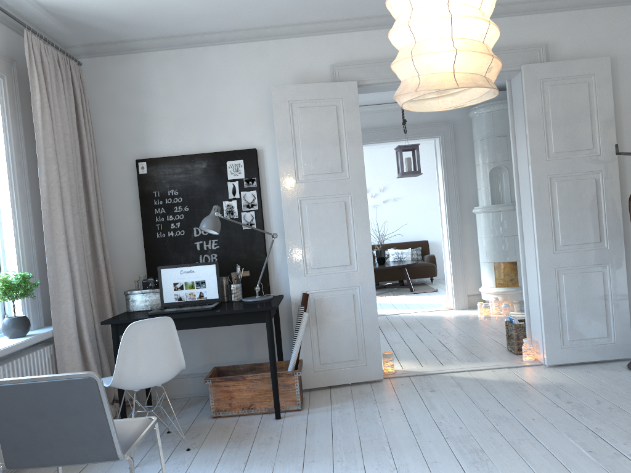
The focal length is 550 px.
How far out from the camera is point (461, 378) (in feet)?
13.7

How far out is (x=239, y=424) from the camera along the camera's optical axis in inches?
142

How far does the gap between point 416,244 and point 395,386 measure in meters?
7.17

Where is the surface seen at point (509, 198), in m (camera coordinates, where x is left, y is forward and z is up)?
(-2.40, 6.77, 0.59)

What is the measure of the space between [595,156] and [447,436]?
8.25 ft

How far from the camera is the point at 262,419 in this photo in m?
3.67

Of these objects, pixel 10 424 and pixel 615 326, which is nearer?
pixel 10 424

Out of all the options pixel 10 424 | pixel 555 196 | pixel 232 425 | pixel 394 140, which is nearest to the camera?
pixel 10 424

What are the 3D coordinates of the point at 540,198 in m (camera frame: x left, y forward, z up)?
(-1.73, 4.21, 0.37)

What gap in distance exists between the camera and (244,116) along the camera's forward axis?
4.31 m

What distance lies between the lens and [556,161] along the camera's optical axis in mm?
4198

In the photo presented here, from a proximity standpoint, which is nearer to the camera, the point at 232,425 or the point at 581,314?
the point at 232,425

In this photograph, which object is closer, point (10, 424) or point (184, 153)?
point (10, 424)

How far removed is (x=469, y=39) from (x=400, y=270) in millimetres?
8905

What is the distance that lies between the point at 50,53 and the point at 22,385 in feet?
8.66

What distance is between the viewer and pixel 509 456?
9.08 ft

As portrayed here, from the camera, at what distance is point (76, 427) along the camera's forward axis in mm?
2001

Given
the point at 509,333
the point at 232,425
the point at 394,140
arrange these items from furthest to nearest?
the point at 394,140 → the point at 509,333 → the point at 232,425

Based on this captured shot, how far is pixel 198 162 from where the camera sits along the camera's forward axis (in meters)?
4.26

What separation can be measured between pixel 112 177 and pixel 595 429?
12.3ft

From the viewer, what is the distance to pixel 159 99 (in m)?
4.31

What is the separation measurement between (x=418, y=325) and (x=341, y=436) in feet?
11.2

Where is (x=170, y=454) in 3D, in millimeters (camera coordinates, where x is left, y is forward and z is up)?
(846, 3200, -1217)
